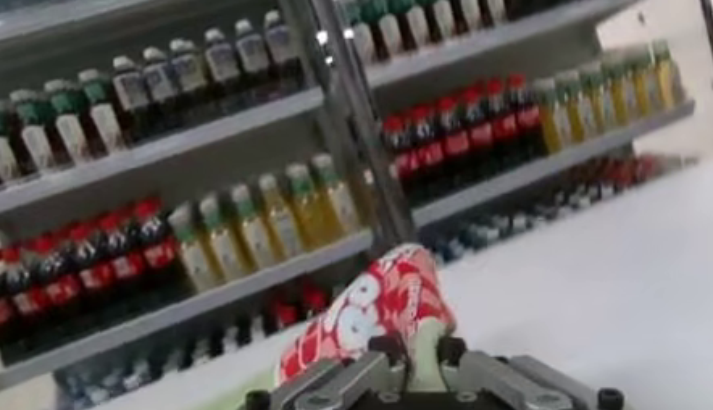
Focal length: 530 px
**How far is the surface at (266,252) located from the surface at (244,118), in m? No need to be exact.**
0.31 meters

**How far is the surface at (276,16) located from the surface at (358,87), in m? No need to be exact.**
0.28 meters

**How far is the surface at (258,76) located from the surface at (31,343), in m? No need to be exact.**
0.78 meters

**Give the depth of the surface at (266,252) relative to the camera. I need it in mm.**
1256 millimeters

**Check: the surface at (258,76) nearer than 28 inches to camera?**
No

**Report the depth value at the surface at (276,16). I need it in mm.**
1255 millimeters

